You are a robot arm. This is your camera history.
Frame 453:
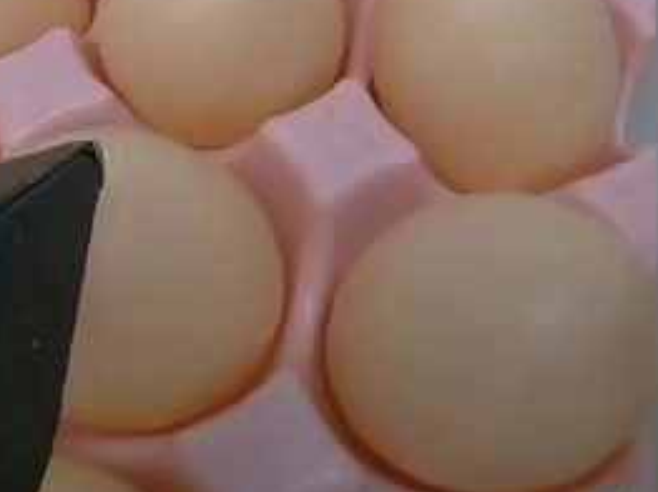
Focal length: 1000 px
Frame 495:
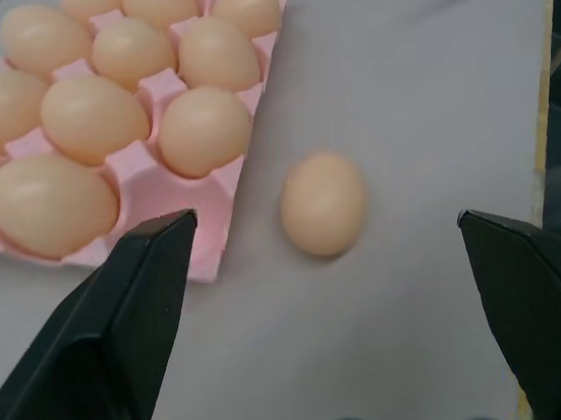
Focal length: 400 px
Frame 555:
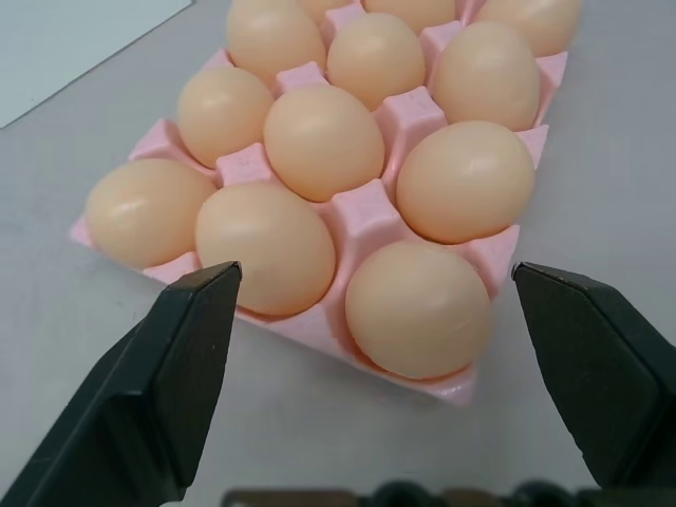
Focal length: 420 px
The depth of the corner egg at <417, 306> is 101 mm.
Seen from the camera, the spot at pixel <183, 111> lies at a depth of 144 mm.
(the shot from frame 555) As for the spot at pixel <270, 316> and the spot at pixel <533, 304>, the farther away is the spot at pixel <270, 316>.
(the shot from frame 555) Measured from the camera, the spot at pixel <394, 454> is 119 mm away.
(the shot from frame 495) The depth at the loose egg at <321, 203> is 157 mm.
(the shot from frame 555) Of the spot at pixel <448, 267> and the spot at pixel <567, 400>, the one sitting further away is the spot at pixel <448, 267>.
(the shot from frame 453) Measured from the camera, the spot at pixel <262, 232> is 129 mm away.
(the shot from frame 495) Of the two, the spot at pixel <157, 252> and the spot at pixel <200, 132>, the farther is the spot at pixel <200, 132>.
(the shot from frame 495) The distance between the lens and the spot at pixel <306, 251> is 175 mm.
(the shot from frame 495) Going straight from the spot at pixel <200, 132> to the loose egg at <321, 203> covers 56 mm.
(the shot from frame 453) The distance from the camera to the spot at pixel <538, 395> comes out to 113 mm.
